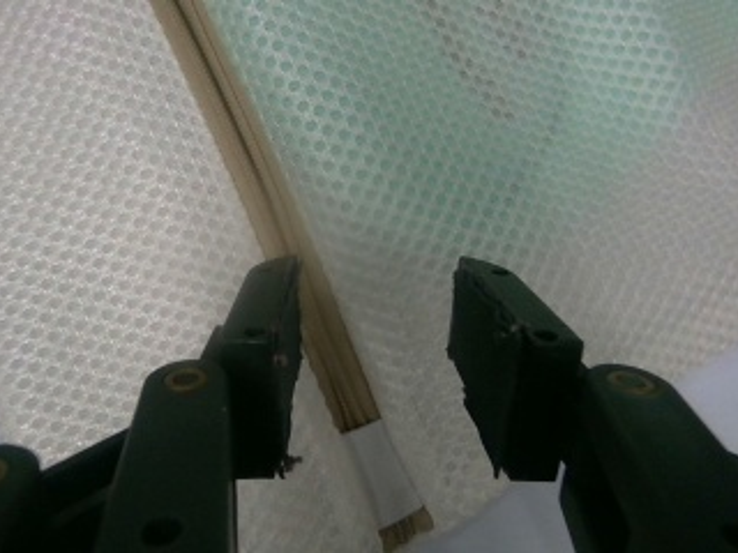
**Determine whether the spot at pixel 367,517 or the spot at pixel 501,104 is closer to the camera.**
Pretty sure it's the spot at pixel 367,517.

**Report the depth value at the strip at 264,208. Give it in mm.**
About 131 millimeters from the camera.

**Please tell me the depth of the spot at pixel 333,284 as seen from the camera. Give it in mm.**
About 125 millimeters.

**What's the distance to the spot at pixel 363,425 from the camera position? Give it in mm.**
I'd estimate 129 millimeters.

